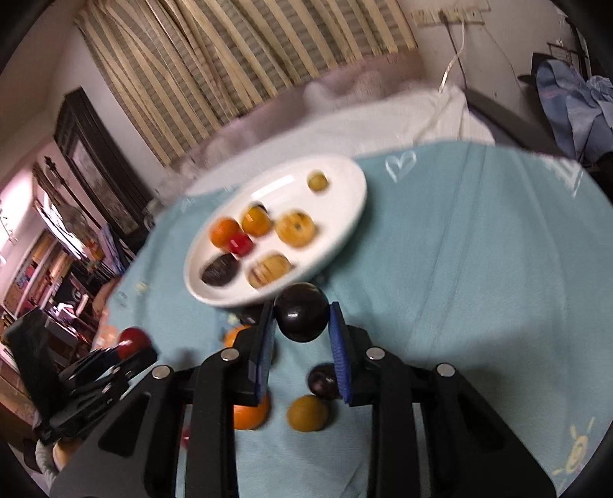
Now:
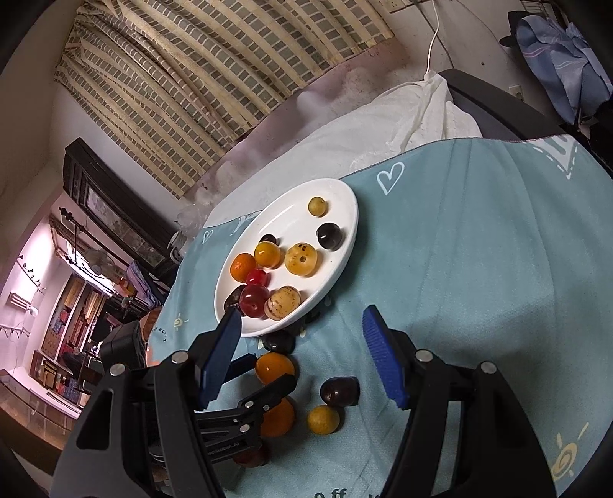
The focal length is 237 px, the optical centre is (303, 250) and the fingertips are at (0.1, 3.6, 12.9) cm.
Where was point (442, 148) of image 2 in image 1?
[457, 148]
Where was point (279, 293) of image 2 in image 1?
[269, 258]
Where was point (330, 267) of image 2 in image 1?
[326, 243]
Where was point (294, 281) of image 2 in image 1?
[285, 250]
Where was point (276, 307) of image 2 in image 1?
[263, 273]
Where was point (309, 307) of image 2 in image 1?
[298, 282]
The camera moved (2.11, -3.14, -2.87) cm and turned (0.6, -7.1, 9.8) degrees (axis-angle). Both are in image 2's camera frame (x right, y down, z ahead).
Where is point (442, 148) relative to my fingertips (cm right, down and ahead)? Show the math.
In image 1: (457, 148)
Lens distortion: too large to triangulate
Depth by eye: about 21.8 cm
Right of the camera: about 15.9 cm
Down from the camera: about -11.6 cm
Offset = (right, down, depth) - fingertips = (15.9, -11.6, 21.8) - (0.1, 3.6, 12.9) = (15.8, -15.2, 8.9) cm
Is that point where the fingertips would close? no
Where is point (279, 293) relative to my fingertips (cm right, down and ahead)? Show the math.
In image 1: (269, 258)
Lens distortion: small
With the camera's turn undone = (269, 258) rotated by (-0.6, 7.1, -9.8) degrees = (300, 264)
Shift in y = 264 - 293 = -29 px
Pixels from centre = 264 - 250 = 14 px
Depth = (focal length * move down - pixels from centre * move ahead) / shift = (237 * (-3.14) - 14 * (-2.87)) / (-29) = (-744.18 - (-40.18)) / (-29) = -704 / (-29) = 24.3 cm
Right of the camera = (x - centre x) * depth / focal length = (279 - 303) * 24.3 / 237 = -2.5 cm
Down from the camera = (y - centre y) * depth / focal length = (293 - 250) * 24.3 / 237 = 4.4 cm
Offset = (right, down, depth) - fingertips = (-2.5, 4.4, 24.3) - (0.1, 3.6, 12.9) = (-2.6, 0.8, 11.4) cm
Is that point where the fingertips would close? no
